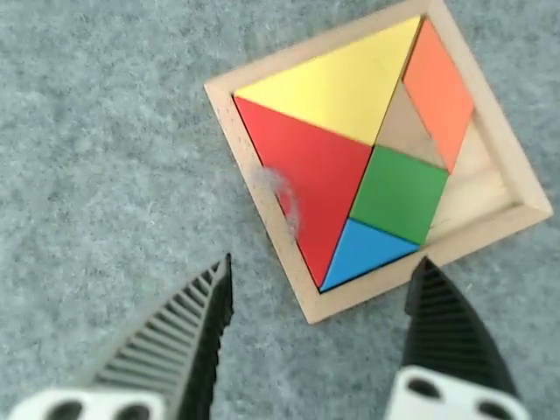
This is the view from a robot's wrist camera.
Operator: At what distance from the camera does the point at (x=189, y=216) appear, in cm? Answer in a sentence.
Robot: The point at (x=189, y=216) lies at roughly 18.7 cm from the camera.
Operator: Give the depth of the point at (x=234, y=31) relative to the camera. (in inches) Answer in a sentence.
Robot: The distance between the lens and the point at (x=234, y=31) is 7.8 in.
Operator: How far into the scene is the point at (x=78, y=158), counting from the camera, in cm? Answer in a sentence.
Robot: From the viewpoint of this photo, the point at (x=78, y=158) is 19.1 cm away.
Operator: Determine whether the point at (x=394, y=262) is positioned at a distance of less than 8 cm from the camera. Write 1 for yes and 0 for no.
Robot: 0
